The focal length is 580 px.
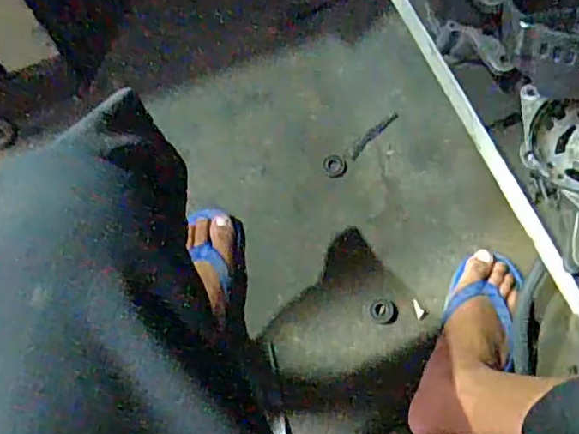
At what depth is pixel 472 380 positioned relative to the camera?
1.923 feet

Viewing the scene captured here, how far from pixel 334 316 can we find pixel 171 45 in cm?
44.2

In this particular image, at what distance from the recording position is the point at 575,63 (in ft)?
1.894

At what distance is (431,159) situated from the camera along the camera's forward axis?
2.637 feet

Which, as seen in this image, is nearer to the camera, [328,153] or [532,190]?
[532,190]

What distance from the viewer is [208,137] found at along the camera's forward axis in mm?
826

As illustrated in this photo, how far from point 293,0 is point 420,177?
0.332m

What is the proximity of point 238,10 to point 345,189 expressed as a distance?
31.1 centimetres

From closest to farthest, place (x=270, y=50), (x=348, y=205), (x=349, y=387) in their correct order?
(x=349, y=387)
(x=348, y=205)
(x=270, y=50)

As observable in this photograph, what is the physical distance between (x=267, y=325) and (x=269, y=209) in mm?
156

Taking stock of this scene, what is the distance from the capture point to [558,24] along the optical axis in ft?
1.889

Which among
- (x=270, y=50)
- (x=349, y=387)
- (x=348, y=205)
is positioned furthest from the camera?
(x=270, y=50)

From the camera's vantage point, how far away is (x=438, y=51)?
0.708 m

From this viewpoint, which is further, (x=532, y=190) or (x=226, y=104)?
(x=226, y=104)

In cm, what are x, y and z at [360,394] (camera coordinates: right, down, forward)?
(8.8, 22.0, 71.5)

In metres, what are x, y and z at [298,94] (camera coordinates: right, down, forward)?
(0.013, -0.178, 0.855)

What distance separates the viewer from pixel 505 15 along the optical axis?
0.599m

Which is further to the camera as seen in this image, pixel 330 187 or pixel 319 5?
pixel 319 5

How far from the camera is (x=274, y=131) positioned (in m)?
0.834

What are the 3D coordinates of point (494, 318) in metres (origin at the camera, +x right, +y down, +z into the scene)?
(0.245, 0.121, 0.679)

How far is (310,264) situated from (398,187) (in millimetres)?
164

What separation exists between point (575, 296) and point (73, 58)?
0.679 m

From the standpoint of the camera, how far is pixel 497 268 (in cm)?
72.5
